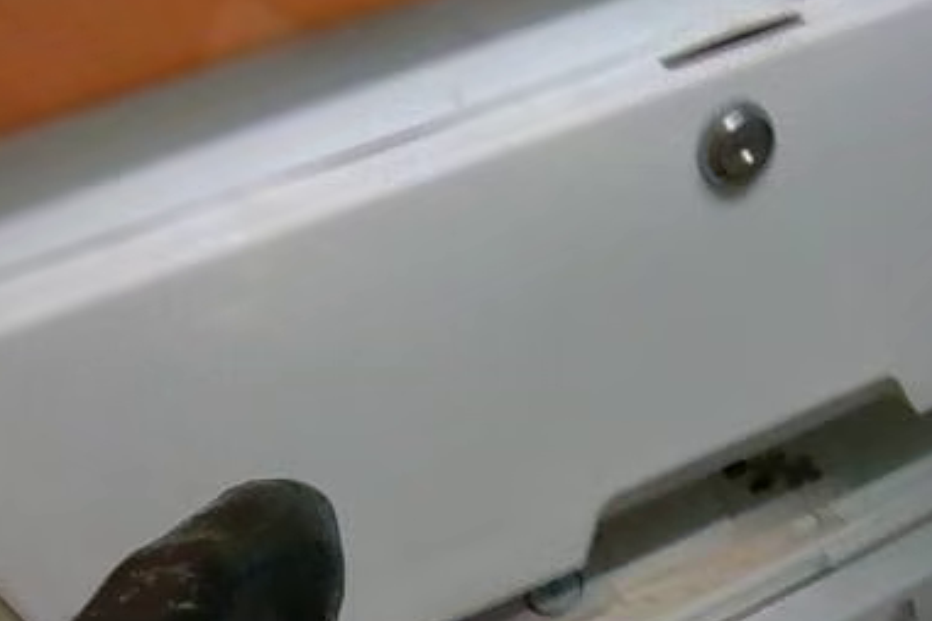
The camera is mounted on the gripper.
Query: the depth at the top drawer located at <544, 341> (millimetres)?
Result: 254 mm
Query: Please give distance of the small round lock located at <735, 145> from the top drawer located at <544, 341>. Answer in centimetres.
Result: 6.7 cm
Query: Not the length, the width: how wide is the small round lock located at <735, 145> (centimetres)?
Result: 2.1 cm
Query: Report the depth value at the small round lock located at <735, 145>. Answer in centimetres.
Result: 24.0 cm
